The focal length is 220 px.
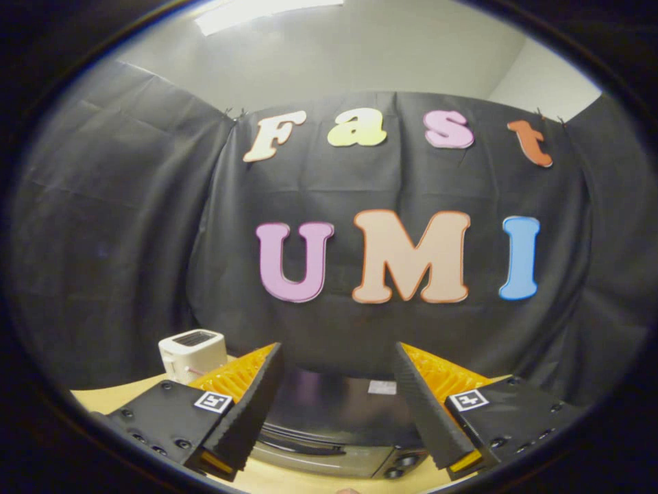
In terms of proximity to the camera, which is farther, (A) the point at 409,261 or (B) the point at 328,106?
(B) the point at 328,106

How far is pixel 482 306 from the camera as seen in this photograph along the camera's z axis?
52.1cm

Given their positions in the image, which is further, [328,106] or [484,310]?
[328,106]

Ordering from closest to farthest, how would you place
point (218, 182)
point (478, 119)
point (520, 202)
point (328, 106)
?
point (520, 202) < point (478, 119) < point (328, 106) < point (218, 182)

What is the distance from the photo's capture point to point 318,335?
662 mm

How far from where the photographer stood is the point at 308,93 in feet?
2.93

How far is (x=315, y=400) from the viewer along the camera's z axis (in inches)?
16.07

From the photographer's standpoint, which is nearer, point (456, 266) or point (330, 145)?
point (456, 266)

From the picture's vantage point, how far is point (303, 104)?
0.85m

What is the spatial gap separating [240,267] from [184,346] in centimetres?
39.9

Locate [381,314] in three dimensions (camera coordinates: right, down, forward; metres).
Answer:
(0.150, 0.223, 0.609)

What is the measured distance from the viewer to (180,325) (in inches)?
29.60

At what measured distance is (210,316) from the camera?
816mm

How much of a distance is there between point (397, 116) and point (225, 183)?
0.77m

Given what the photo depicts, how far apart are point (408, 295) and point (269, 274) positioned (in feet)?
1.50

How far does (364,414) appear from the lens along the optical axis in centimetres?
35.0

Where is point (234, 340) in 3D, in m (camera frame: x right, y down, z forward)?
(-0.385, 0.421, 0.769)

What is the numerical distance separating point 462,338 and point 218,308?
0.90 meters

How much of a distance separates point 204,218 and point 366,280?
0.74 metres

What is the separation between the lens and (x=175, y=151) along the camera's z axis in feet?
2.35

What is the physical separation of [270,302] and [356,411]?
49.3cm

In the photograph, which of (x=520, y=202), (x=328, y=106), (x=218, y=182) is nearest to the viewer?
(x=520, y=202)

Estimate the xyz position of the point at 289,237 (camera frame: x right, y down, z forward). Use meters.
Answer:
(-0.130, -0.035, 0.732)
